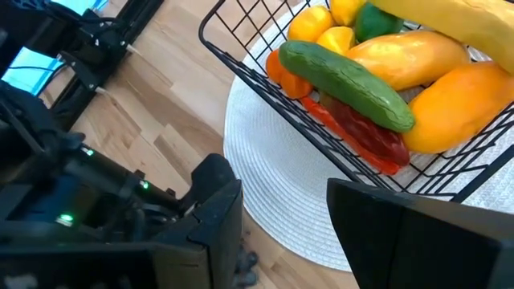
How far are the fingers' ends from the basket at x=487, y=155?
(A) 24.6 cm (B) 12.3 cm
A

to reach the cucumber at x=334, y=73 the gripper should move how much each direction in its frame
(A) left: 5.9 cm, down: 3.3 cm, forward: 16.4 cm (B) right: 5.9 cm, down: 3.3 cm, forward: 16.4 cm (C) left: 5.9 cm, up: 3.3 cm, forward: 16.4 cm (D) right: 5.9 cm, up: 3.3 cm, forward: 16.4 cm
D

